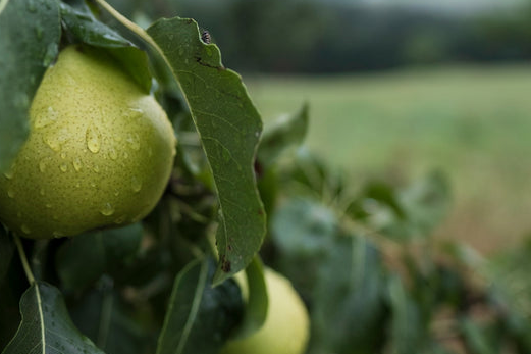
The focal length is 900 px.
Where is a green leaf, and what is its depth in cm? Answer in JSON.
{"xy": [220, 136], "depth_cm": 28.3}
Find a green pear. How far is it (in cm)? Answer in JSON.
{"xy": [85, 152], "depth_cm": 29.5}
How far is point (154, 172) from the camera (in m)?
0.312
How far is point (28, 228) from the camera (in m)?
0.303
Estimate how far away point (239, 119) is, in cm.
28.0
